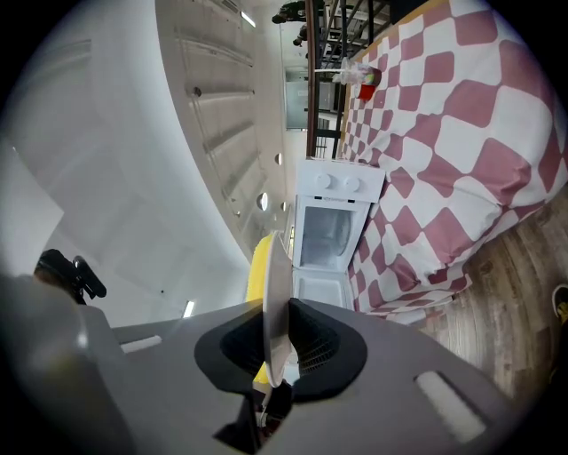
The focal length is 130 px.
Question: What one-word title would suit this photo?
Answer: Kitchenware

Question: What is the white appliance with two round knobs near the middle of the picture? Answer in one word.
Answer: Microwave

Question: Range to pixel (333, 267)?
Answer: 573mm

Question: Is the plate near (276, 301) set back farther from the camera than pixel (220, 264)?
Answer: No

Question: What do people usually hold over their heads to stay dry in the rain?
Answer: An umbrella

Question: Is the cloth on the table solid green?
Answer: No, it has a red and white checked pattern.

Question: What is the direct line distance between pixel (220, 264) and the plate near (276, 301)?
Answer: 3507mm

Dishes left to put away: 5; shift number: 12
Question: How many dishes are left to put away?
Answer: 5 dishes

